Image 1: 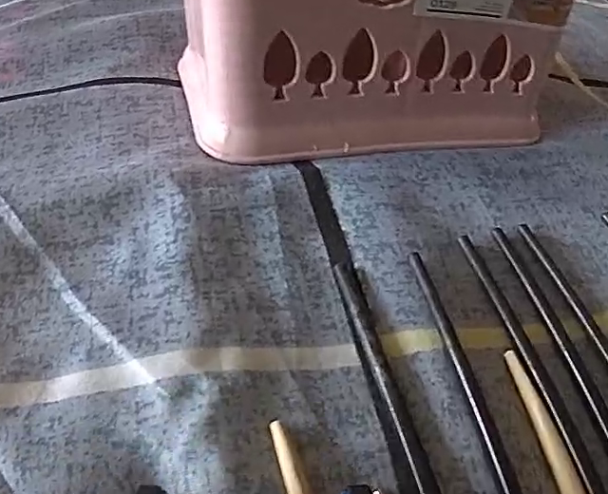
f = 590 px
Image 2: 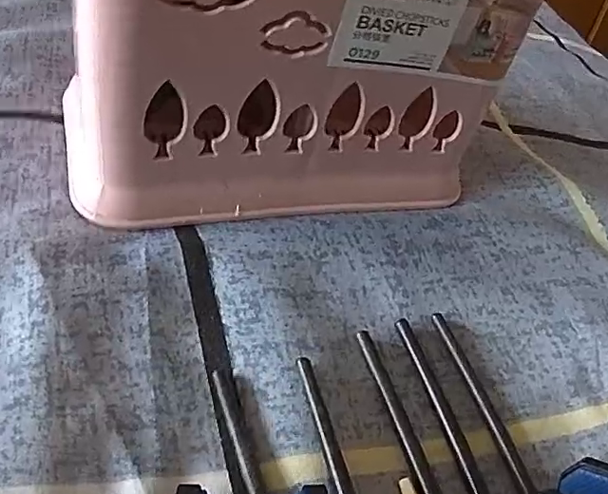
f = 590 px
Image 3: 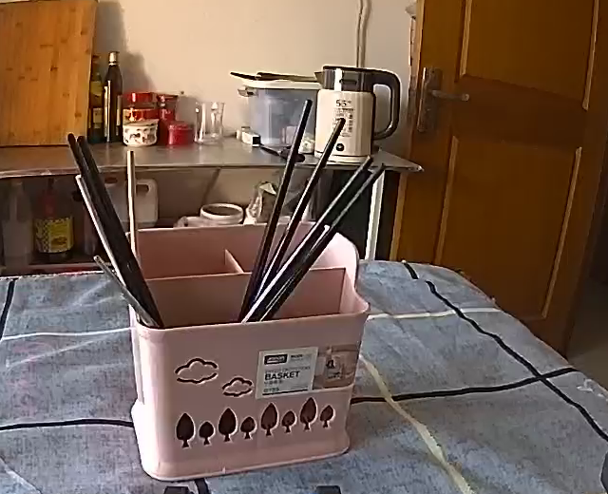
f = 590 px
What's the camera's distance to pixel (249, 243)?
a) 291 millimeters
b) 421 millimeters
b) 421 millimeters
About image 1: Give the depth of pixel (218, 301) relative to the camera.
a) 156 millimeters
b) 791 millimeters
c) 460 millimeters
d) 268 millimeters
a) 156 millimeters
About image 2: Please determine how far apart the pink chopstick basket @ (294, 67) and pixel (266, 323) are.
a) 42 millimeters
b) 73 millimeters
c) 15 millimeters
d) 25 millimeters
b) 73 millimeters
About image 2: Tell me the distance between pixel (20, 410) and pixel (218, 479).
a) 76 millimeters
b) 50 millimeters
b) 50 millimeters
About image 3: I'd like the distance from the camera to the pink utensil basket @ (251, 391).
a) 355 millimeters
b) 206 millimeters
a) 355 millimeters
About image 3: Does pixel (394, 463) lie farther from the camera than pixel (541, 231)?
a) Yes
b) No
b) No
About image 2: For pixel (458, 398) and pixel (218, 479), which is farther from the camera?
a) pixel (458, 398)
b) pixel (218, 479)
a) pixel (458, 398)
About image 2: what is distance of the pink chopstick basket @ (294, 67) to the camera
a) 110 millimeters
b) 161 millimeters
b) 161 millimeters
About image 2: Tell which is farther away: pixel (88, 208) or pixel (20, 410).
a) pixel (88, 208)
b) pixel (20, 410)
a) pixel (88, 208)
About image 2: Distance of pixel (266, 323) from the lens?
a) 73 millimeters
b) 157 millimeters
b) 157 millimeters
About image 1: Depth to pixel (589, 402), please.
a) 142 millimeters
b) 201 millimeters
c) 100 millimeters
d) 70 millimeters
a) 142 millimeters
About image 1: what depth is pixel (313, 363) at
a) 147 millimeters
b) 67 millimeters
a) 147 millimeters
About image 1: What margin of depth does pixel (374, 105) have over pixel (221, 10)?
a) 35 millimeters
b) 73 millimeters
a) 35 millimeters
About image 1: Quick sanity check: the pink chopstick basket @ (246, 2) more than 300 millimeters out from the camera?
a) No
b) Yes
a) No
